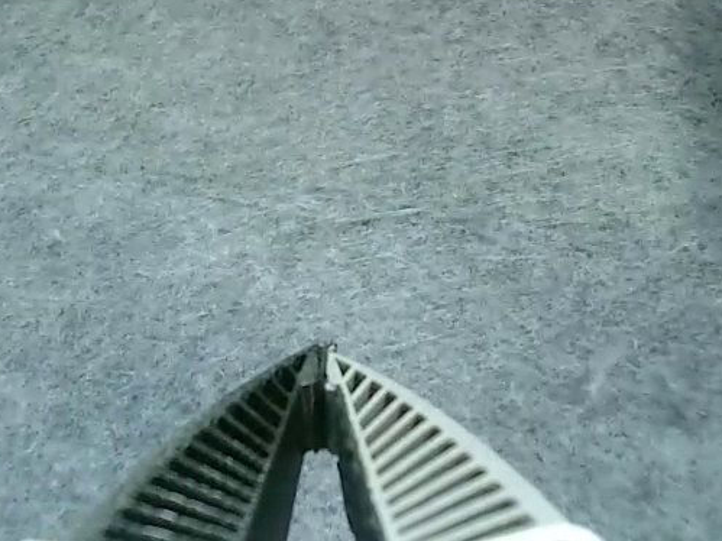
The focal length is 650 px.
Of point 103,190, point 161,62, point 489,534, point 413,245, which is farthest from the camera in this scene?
point 161,62

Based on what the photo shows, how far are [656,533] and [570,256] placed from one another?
0.083 metres

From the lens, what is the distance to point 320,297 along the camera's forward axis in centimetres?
21.5

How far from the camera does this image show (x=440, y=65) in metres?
0.255

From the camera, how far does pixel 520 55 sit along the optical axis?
25.3 cm

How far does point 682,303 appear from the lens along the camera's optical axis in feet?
0.657

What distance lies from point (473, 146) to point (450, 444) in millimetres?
155

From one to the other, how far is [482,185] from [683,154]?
0.069 metres

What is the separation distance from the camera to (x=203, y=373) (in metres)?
0.207

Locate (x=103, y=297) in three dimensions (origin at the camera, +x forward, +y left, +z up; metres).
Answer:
(0.224, 0.088, -0.009)

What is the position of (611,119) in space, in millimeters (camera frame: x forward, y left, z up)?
(235, -90, 54)

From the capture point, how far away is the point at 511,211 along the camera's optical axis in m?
0.221

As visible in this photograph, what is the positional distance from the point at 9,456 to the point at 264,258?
9.9 centimetres

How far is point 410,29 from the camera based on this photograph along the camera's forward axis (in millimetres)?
265

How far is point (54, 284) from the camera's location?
0.229 meters

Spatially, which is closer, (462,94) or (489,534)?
(489,534)

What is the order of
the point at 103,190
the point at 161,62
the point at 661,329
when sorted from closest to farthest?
the point at 661,329 → the point at 103,190 → the point at 161,62

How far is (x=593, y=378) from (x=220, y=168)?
14.9 centimetres

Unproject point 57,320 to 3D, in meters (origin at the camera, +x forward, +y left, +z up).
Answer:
(0.222, 0.103, -0.017)

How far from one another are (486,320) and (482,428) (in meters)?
0.034

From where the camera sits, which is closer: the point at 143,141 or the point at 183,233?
the point at 183,233

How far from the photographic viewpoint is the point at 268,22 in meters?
0.277

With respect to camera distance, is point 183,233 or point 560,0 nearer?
point 183,233
